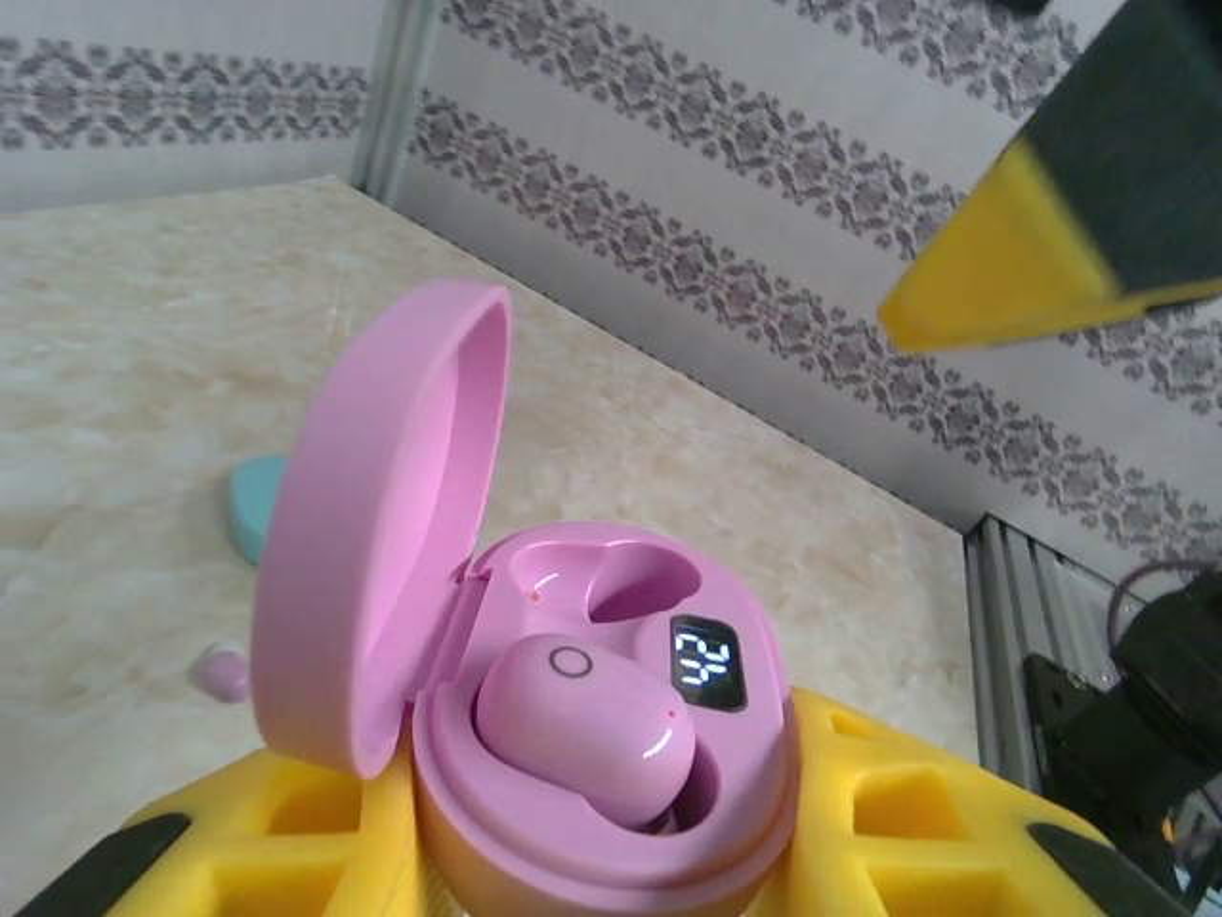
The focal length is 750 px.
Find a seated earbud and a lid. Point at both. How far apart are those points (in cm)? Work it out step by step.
Seated earbud: at (569, 711), depth ~ 6.9 cm
Lid: at (388, 476), depth ~ 5.9 cm
Offset in the image plane ~ 2.6 cm
Depth offset = 6.9 - 5.9 = 1.0 cm
Total distance = sqrt(offset in the image plane**2 + depth offset**2) = sqrt(2.6**2 + 1.0**2) = 2.8 cm
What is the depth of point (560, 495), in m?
0.483
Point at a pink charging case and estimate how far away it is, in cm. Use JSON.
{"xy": [379, 558], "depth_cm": 5.7}
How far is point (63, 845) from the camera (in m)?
0.234
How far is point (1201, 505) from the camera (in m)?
0.651
